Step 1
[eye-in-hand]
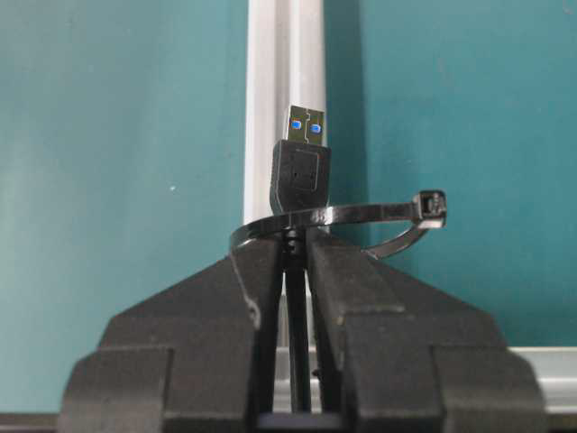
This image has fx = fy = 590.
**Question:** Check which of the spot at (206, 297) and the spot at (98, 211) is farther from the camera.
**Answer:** The spot at (98, 211).

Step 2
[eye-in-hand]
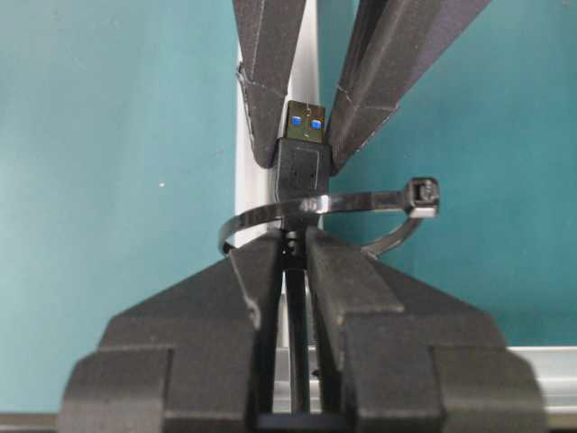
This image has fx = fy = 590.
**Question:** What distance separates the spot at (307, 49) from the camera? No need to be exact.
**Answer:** 9 inches.

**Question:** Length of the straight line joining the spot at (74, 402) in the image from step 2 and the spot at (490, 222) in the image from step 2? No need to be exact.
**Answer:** 8 inches.

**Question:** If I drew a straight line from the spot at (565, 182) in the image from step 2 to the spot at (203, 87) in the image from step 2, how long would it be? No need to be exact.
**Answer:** 6 inches.

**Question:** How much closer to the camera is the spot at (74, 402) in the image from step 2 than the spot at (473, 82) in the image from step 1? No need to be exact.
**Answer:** 8 inches.

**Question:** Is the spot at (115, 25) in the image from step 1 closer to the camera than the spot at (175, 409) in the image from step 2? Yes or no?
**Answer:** No.

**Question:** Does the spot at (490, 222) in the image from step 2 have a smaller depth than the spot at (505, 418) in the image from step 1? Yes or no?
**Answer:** No.

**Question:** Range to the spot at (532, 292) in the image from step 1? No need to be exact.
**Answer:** 9 inches.

